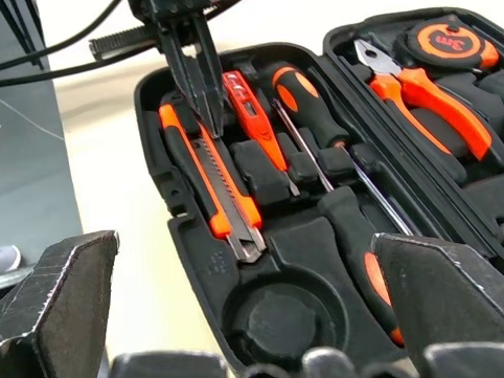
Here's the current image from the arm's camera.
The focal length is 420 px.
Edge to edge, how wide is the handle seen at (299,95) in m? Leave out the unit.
0.022

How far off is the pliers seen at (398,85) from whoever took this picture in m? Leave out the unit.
0.277

